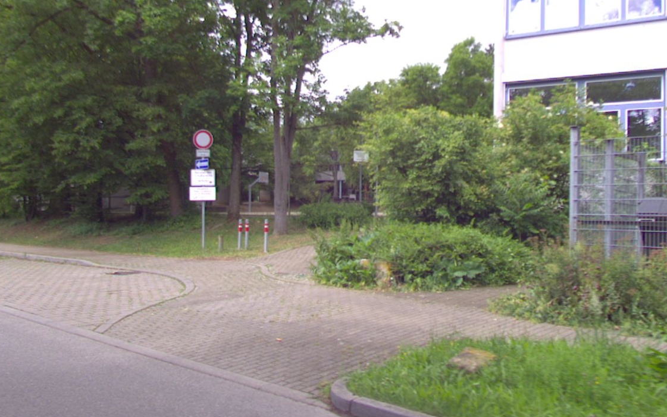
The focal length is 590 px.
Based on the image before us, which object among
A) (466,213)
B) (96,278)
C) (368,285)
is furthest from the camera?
(96,278)

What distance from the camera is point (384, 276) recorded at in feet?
32.6

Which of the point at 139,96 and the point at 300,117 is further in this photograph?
the point at 139,96

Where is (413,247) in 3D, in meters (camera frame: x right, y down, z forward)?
(1.35, 0.64, 9.96)

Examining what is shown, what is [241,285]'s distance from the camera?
11871 millimetres

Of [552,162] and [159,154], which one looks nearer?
[552,162]

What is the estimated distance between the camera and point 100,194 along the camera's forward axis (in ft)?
89.0

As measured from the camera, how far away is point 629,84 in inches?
667

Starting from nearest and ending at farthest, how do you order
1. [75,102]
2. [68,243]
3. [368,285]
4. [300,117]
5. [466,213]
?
1. [368,285]
2. [466,213]
3. [300,117]
4. [75,102]
5. [68,243]

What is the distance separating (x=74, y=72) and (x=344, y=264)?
15710mm

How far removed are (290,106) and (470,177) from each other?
976cm

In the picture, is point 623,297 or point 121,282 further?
point 121,282

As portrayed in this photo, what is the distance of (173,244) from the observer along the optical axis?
21733mm

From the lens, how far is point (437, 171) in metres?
11.2

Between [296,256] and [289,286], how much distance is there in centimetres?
530

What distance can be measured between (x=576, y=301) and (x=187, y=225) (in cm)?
1939

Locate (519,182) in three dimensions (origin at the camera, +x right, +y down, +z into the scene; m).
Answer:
(3.68, -0.50, 11.58)

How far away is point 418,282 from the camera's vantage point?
31.9ft

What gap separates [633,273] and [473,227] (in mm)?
5762

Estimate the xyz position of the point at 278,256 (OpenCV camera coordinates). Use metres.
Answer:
(-1.50, 1.28, 16.60)

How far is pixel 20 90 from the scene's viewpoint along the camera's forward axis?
2392cm

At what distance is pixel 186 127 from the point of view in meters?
23.2

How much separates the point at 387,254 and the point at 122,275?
771 cm
